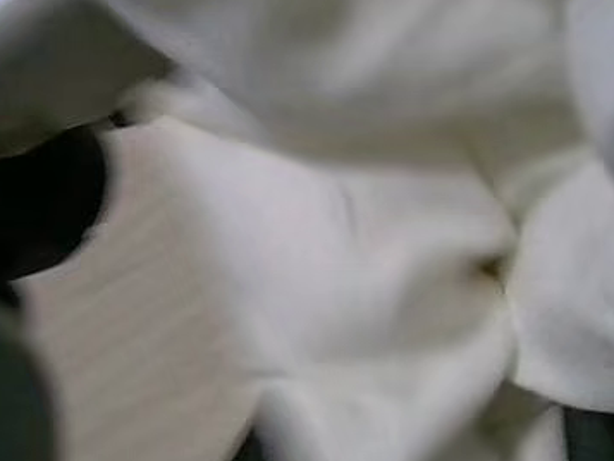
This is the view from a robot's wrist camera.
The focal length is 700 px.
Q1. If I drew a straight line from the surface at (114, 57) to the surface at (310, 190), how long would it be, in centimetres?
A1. around 3.1 centimetres

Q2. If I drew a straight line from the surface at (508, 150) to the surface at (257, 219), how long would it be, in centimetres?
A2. around 2.7 centimetres

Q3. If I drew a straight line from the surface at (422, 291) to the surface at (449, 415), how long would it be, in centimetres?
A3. around 1.3 centimetres

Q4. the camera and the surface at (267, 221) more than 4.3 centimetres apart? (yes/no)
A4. yes

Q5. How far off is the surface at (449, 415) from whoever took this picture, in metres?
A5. around 0.067 metres

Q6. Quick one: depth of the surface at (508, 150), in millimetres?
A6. around 71 millimetres

